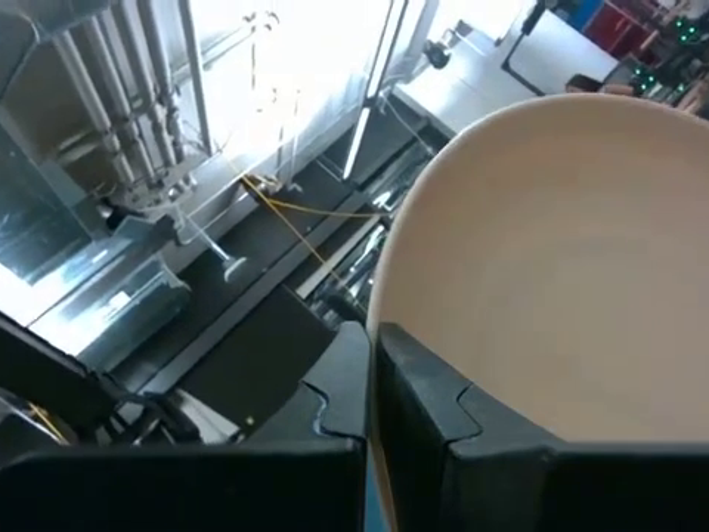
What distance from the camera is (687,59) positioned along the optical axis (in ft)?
8.975

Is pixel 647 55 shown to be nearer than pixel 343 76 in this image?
Yes

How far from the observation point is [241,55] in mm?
3180

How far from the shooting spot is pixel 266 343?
4127 millimetres

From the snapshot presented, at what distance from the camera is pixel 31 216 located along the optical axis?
238.8 cm

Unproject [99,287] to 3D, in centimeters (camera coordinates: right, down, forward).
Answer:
(-192.0, 16.1, 353.7)

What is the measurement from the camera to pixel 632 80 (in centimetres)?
293.4

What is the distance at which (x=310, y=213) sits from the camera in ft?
15.249

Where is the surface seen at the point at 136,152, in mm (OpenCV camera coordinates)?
(-1445, -750, 3117)

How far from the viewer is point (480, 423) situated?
6.3 cm

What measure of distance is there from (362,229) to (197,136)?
1739 mm

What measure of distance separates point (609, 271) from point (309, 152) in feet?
15.579

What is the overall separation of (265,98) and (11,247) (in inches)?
80.80

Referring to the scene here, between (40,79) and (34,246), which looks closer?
(40,79)

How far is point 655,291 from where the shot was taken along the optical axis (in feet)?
0.521

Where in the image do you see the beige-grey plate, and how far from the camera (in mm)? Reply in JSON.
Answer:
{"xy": [610, 296], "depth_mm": 158}

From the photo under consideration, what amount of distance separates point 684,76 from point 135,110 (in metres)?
3.159

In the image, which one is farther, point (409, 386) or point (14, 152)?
point (14, 152)
